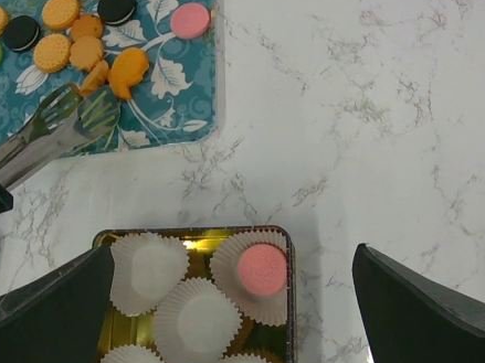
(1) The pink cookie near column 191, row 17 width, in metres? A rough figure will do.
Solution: That'd be about 0.04 metres.
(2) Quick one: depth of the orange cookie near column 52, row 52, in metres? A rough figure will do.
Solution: I'd say 0.49 metres.
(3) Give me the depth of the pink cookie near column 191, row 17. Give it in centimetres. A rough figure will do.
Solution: 47 centimetres from the camera.
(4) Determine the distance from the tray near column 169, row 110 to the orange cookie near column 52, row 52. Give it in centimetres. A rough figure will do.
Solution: Just about 16 centimetres.
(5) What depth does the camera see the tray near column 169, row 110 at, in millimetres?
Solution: Roughly 451 millimetres from the viewpoint.
